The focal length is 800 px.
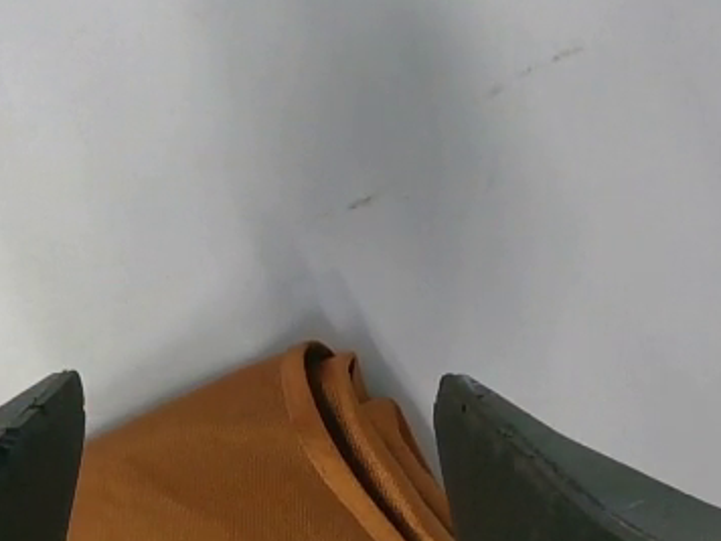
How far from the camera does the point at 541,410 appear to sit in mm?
223

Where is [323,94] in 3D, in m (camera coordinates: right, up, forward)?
(-0.011, 0.048, 0.218)

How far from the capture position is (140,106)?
22.9cm

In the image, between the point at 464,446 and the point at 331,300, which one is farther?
the point at 331,300

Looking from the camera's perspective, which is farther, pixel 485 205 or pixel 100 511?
pixel 100 511

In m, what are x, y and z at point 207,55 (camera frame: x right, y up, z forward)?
(-0.043, 0.060, 0.222)

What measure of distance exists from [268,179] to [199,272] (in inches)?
1.41

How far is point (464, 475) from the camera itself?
0.441 feet

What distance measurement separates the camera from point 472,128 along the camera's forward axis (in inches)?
8.38

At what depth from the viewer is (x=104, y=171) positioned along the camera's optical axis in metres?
0.23

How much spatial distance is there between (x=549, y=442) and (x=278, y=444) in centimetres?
11.5

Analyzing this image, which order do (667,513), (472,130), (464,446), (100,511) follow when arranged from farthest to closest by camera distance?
(100,511)
(472,130)
(464,446)
(667,513)

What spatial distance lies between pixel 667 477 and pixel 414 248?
91 mm

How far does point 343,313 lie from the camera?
0.751 ft

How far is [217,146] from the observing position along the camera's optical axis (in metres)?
0.23

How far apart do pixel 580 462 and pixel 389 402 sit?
4.79 inches

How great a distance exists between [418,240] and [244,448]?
0.247ft

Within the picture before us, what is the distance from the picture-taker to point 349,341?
230 mm

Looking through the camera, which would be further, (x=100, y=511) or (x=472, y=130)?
(x=100, y=511)

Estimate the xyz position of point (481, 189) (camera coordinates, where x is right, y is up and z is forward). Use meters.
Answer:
(0.031, 0.021, 0.215)

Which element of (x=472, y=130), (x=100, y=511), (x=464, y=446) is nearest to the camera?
(x=464, y=446)

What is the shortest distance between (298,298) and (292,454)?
0.150 ft

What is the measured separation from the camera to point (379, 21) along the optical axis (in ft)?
0.70
